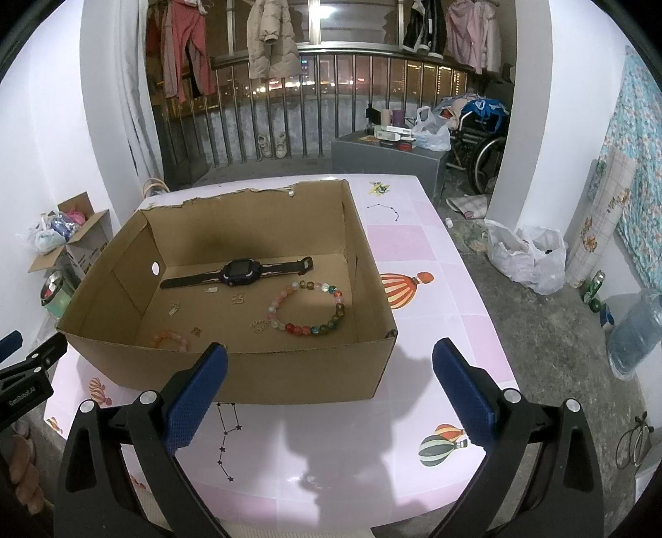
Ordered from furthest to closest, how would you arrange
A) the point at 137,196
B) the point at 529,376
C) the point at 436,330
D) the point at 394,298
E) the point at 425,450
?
the point at 137,196 > the point at 529,376 > the point at 394,298 > the point at 436,330 > the point at 425,450

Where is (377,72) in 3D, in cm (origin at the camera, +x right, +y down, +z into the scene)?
(42.1, -173.4, 163.1)

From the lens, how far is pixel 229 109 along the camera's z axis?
1.835 meters

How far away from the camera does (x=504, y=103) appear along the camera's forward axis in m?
1.047

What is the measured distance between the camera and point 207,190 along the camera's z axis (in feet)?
1.884

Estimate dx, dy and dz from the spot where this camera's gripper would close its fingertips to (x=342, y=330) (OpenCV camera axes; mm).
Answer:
(14, 23, 139)

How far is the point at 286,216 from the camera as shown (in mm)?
321

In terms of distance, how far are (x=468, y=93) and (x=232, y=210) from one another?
1.882 metres

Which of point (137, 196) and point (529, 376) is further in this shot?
point (137, 196)

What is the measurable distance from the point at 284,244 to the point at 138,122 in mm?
1367

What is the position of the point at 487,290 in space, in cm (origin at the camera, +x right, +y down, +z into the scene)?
(69.7, 6.7, 95.7)

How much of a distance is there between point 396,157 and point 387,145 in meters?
0.104

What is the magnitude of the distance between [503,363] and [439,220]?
0.286 meters

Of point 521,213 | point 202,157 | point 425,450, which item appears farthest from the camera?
point 202,157

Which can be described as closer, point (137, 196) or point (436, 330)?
point (436, 330)

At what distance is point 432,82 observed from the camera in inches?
64.21

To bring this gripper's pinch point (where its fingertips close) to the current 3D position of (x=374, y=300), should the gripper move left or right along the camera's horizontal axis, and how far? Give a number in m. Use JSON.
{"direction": "right", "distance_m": 0.029}

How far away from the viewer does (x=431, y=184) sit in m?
1.027

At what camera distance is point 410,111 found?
73.69 inches

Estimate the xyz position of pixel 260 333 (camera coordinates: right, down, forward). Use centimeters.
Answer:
(-7.5, 6.5, 27.0)

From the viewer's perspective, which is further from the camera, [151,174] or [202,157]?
[202,157]

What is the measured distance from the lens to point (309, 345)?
0.841ft

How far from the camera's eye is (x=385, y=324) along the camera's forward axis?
5.49 inches

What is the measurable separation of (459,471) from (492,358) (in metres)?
0.132

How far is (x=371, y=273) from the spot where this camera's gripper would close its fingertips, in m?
0.062

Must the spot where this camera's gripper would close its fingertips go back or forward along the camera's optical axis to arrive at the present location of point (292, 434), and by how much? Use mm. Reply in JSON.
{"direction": "forward", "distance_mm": 60}

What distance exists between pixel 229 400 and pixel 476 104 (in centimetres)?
175.6
